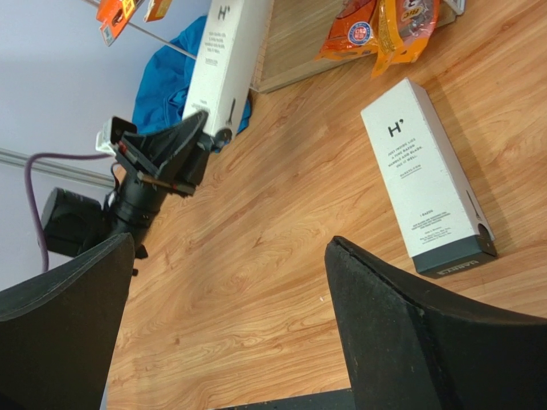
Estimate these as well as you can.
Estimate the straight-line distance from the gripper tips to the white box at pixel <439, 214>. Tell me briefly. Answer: About 22.9 cm.
